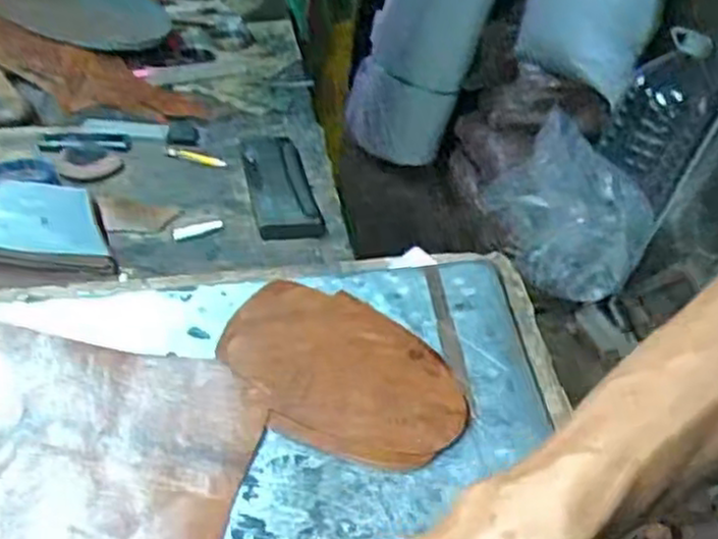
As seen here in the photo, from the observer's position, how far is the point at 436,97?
220.8 cm

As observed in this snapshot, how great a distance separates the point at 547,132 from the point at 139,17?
1.273m

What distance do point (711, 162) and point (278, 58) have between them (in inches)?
43.58

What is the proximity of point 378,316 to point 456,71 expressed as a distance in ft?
6.142

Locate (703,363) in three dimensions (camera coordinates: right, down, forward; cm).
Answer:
(14.1, 3.8, 32.4)

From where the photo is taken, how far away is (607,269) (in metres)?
1.761

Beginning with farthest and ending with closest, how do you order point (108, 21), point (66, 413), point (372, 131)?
1. point (372, 131)
2. point (108, 21)
3. point (66, 413)

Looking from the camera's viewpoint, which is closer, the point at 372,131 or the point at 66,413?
the point at 66,413

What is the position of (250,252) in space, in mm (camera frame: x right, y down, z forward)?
(-89, -14, 644)

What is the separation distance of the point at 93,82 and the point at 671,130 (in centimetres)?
127.1

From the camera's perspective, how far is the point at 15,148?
2.365 feet

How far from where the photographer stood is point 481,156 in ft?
7.109

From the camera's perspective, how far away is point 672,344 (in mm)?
336

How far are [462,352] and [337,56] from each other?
0.878 m

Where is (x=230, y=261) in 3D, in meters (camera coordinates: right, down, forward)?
(-0.104, -0.007, 0.635)

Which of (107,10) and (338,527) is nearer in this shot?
(338,527)

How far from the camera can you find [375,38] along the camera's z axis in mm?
2218

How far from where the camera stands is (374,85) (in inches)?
84.71

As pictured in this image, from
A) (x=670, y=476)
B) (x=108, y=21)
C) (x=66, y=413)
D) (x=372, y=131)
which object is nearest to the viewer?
(x=670, y=476)

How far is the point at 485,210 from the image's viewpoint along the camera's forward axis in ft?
5.915

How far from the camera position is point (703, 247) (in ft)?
5.852

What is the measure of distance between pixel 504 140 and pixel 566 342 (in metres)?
0.563

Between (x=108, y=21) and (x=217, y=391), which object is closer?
(x=217, y=391)
